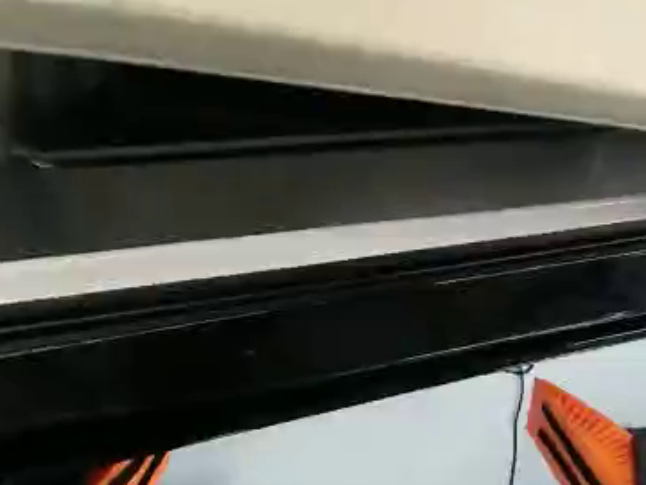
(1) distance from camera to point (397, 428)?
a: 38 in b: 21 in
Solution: a
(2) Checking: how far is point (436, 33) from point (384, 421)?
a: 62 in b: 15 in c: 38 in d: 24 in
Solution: c
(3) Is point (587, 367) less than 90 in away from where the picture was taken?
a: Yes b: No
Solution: a
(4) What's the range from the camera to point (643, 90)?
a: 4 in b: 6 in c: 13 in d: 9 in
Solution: a
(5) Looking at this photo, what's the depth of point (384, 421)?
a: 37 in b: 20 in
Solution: a
